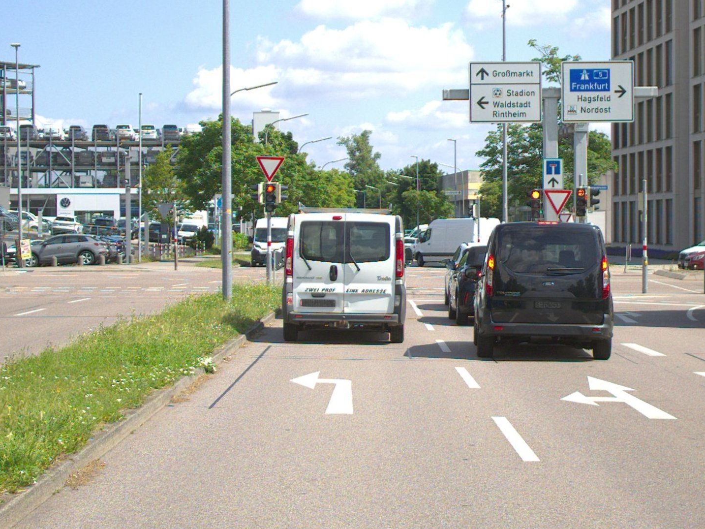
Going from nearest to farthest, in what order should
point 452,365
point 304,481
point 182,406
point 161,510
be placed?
point 161,510, point 304,481, point 182,406, point 452,365

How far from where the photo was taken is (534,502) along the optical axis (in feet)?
32.8

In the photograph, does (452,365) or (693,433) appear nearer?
(693,433)

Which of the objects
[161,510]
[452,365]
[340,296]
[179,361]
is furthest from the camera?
[340,296]

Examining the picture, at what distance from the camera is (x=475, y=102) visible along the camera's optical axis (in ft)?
159

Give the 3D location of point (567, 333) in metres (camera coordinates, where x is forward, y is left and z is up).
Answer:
(21.99, -2.80, -0.90)

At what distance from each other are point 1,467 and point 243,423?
4.90 metres

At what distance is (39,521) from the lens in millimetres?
8946

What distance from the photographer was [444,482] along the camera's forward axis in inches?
420

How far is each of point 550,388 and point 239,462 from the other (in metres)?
7.22

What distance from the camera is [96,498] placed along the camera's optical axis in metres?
9.95

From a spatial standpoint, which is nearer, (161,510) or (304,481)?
(161,510)

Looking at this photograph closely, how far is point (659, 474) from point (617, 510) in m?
1.73

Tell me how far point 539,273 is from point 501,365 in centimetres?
135

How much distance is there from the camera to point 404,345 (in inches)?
996

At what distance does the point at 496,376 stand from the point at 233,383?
3.45 meters

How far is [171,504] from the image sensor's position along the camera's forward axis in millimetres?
9742

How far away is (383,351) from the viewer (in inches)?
944

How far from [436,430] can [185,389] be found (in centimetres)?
307

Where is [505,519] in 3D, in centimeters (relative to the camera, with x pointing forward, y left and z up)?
(942, -86, -142)

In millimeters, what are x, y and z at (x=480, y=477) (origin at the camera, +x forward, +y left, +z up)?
(11011, -840, -1384)

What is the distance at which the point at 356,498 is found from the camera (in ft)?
32.8

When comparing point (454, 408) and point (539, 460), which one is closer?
point (539, 460)
